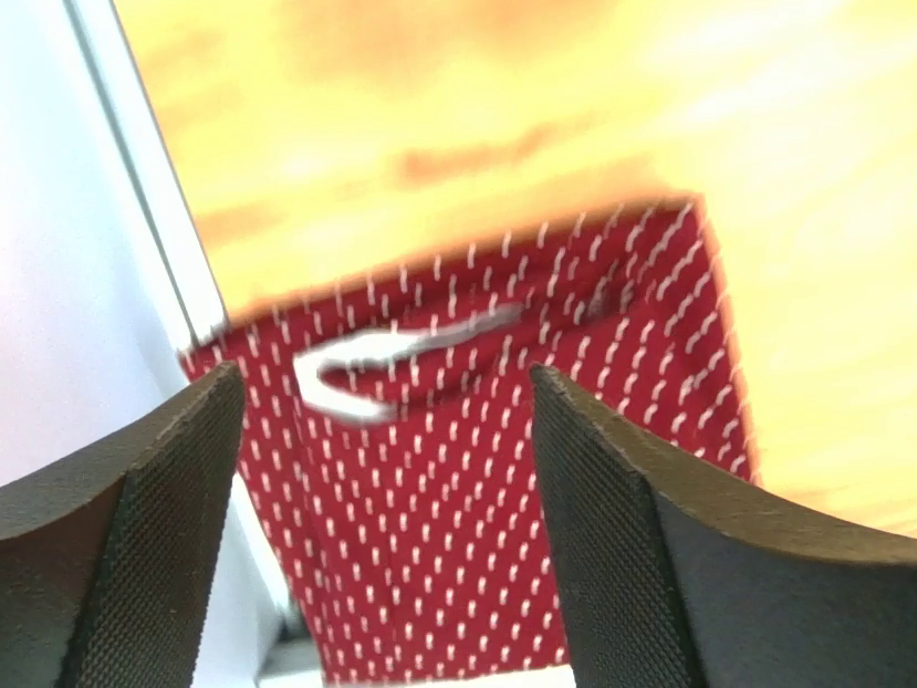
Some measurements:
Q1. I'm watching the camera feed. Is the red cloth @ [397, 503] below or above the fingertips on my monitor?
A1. Below.

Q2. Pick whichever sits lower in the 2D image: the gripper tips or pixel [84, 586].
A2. Pixel [84, 586].

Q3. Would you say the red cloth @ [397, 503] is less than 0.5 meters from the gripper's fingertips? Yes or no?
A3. Yes.

